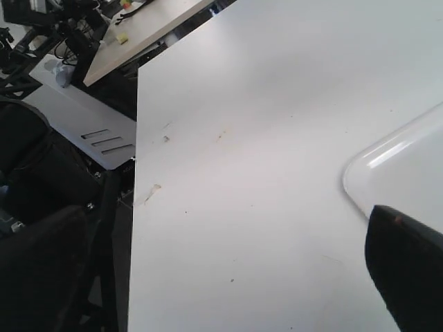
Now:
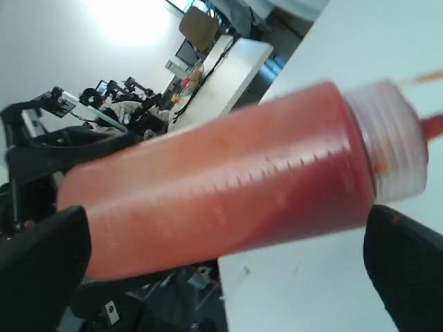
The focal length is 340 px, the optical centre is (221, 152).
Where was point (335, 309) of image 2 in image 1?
[250, 164]
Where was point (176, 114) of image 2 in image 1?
[121, 16]
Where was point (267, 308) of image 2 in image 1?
[179, 166]
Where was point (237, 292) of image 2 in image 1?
[149, 155]
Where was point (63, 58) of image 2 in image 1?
out of view
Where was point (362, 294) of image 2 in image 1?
[280, 153]
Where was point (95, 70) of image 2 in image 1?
out of view
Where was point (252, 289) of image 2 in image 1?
[167, 152]
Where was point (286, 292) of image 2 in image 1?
[203, 154]
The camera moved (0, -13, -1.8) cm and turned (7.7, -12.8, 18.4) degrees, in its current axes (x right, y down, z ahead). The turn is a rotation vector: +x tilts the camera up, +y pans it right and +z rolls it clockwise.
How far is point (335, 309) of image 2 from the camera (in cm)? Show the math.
In image 1: (250, 164)
Lens distortion: small
Corrected for the turn = (250, 164) rotated by (-7.7, 12.8, -18.4) degrees = (339, 188)
Parallax in y = 188 - 309 = -121 px
Pixels from centre = 188 - 152 = 36 px
Depth = (focal length * move down - pixels from centre * move ahead) / parallax = (340 * (-13) - 36 * (-1.8)) / (-121) = (-4420 - (-64.8)) / (-121) = -4355.2 / (-121) = 36.0 cm
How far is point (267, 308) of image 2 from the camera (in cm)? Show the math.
In image 1: (179, 166)
Lens distortion: small
Corrected for the turn = (179, 166) rotated by (-7.7, 12.8, -18.4) degrees = (268, 212)
Parallax in y = 212 - 308 = -96 px
Pixels from centre = 212 - 152 = 60 px
Depth = (focal length * move down - pixels from centre * move ahead) / parallax = (340 * (-13) - 60 * (-1.8)) / (-96) = (-4420 - (-108)) / (-96) = -4312 / (-96) = 44.9 cm
